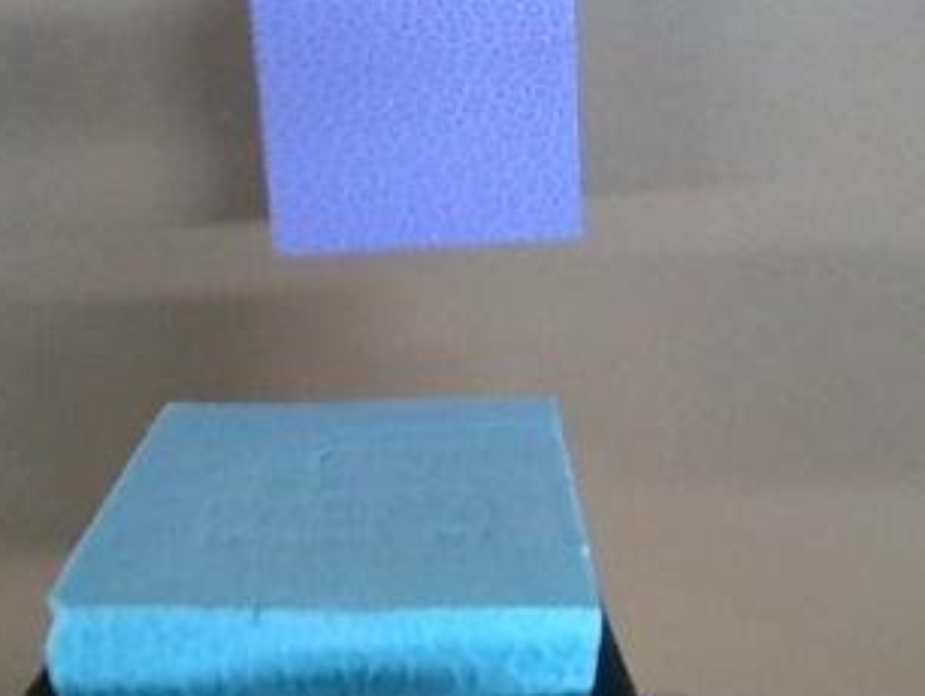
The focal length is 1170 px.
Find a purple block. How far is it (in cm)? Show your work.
Pixel: (421, 92)
Edge pixels: (259, 98), (578, 80)
Apparent size = √((578 - 259)² + (98 - 80)²) = 320 px
Actual size ≈ 5.7 cm
Depth = focal length × actual size / apparent size = 1170 × 5.7 / 320 = 20.8 cm
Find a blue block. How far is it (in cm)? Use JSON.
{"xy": [324, 652], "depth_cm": 12.3}
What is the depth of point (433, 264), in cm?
27.9
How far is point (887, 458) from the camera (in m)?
0.292
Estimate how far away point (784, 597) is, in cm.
30.1
